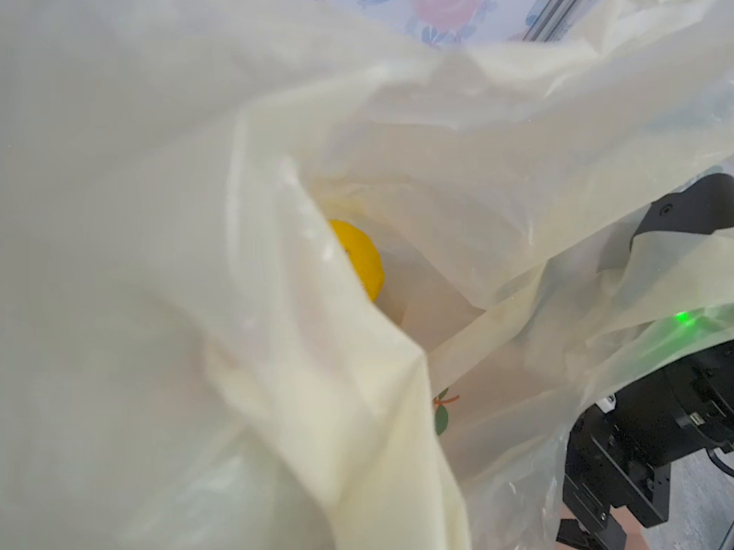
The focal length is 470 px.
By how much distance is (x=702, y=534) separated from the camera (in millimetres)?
415

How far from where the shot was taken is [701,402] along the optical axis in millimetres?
218

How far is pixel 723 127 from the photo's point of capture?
98mm

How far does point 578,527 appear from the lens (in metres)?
0.255

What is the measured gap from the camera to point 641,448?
9.77 inches

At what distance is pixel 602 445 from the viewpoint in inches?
9.17

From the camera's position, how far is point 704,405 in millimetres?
218

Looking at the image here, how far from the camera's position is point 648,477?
24.2 centimetres

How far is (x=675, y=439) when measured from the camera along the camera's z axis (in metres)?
0.232
